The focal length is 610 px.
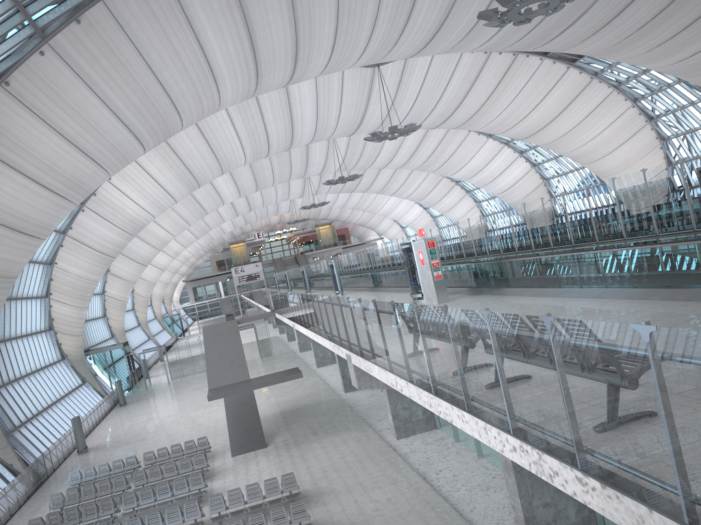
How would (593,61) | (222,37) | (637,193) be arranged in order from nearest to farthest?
(637,193), (222,37), (593,61)

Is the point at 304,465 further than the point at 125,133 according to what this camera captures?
No

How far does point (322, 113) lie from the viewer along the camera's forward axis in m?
44.4

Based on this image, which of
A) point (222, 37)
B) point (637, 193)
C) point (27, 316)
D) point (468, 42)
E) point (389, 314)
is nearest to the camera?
point (389, 314)

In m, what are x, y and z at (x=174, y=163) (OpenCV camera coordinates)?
(-12.03, -6.78, 41.58)

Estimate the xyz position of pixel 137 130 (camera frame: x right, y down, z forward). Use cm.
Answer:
(-929, -574, 2644)

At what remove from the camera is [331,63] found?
30.8 meters

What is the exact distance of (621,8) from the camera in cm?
3078

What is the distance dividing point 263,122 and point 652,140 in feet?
104

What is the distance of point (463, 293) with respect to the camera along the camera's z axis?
17.8m

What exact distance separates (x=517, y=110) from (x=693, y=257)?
42.5 meters

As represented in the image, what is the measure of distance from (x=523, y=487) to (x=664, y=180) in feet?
21.6

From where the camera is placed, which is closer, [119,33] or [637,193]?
[637,193]

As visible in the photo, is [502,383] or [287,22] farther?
[287,22]

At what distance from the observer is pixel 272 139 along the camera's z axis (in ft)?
148

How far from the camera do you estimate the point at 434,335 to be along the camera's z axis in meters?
6.41

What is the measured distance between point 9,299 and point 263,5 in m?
21.9

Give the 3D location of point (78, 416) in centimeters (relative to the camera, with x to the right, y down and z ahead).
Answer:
(-1408, 799, 3142)

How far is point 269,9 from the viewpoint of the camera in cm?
2438

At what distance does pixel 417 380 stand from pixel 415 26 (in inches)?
1004

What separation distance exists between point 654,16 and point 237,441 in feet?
96.4

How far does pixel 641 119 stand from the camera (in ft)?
159

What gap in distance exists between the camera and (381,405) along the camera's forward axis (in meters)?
27.6
